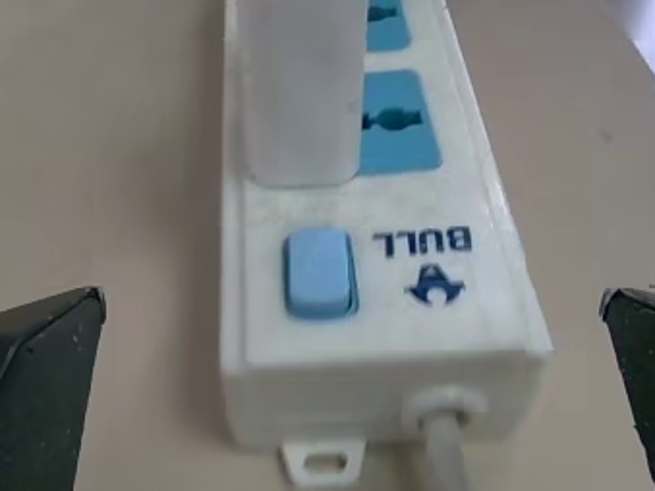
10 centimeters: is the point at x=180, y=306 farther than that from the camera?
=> yes
